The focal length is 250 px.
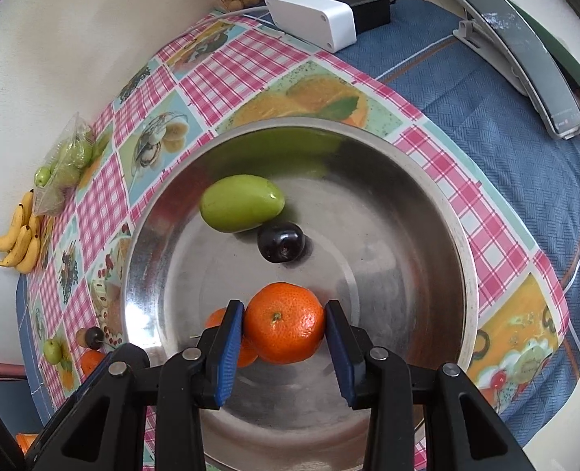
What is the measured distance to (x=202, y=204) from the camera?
5.92 inches

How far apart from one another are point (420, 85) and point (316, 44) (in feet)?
0.37

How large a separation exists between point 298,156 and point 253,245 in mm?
66

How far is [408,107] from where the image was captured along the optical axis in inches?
5.92

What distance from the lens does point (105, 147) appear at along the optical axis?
28.1 cm

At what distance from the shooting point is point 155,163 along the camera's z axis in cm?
22.5

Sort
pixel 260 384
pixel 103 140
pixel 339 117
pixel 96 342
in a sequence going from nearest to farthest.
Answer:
1. pixel 260 384
2. pixel 339 117
3. pixel 96 342
4. pixel 103 140

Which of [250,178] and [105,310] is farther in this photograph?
[105,310]

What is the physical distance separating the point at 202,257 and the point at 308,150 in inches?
4.22

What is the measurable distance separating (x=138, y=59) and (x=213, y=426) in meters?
0.54

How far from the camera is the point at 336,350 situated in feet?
0.29

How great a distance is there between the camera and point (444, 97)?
0.14 m

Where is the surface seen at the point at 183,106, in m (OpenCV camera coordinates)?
(-0.117, -0.145, 0.233)

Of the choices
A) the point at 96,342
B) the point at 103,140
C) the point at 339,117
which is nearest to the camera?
the point at 339,117

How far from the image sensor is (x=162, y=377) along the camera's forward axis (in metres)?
0.06

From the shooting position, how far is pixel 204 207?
14.9cm

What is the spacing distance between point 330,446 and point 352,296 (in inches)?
3.77

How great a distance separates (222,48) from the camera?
240 mm

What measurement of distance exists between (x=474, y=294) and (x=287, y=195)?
126mm

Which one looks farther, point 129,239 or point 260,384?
point 129,239

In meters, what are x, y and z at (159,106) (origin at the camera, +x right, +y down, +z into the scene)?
(-0.162, -0.163, 0.251)

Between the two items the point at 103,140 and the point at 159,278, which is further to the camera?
the point at 103,140

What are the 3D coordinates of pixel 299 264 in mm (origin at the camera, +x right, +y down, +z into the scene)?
(6, 18, 153)
